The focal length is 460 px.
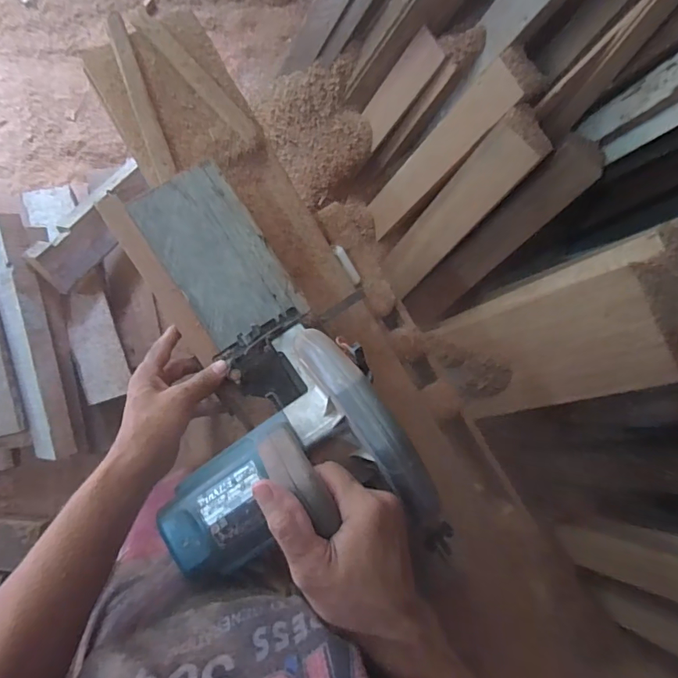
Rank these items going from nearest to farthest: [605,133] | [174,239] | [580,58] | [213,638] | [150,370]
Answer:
[213,638], [150,370], [174,239], [580,58], [605,133]

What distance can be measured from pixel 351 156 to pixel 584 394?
2.332 ft

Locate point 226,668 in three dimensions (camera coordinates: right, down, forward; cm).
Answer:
(-7.5, 21.9, 30.1)

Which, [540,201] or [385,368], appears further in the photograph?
[540,201]

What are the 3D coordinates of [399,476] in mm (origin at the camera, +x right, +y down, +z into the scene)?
(46, 107, 356)

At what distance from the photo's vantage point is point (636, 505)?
4.329 ft

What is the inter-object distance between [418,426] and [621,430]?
96.9cm

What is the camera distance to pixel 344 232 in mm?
635

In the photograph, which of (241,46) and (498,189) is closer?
(498,189)

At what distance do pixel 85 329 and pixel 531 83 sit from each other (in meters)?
1.055

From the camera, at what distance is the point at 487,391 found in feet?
3.392

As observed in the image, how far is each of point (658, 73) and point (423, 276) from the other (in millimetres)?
527

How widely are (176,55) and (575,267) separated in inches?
30.99

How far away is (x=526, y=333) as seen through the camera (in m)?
0.948

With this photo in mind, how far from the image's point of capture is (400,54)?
2.993 ft

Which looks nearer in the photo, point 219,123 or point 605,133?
point 219,123

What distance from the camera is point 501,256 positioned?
3.288 ft

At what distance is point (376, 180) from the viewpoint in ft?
3.678

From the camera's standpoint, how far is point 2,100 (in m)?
1.183

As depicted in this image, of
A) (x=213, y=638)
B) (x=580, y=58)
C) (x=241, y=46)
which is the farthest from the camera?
(x=241, y=46)

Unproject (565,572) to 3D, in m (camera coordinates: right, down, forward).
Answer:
(0.715, 0.741, 1.467)

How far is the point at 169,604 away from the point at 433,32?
99.1cm

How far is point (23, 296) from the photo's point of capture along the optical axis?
96.4 centimetres
